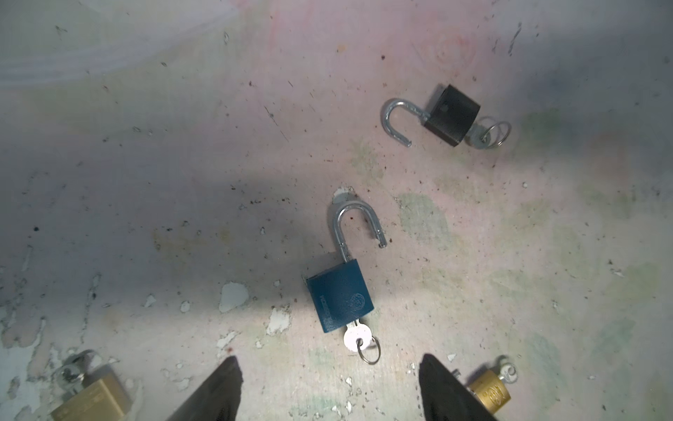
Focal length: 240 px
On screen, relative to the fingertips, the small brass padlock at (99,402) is lower.
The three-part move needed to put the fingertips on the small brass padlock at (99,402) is 14.1 cm to the left, 6.7 cm down and 2.6 cm forward.
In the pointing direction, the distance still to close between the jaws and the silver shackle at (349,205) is 10.1 cm.
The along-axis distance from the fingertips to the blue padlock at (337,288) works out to 6.2 cm.
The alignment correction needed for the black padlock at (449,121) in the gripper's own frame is 9.2 cm to the right and 7.6 cm up.
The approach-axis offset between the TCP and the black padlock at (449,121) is 12.4 cm.
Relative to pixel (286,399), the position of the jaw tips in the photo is higher.
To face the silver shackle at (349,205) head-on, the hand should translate 1.8 cm to the right and 2.5 cm up.
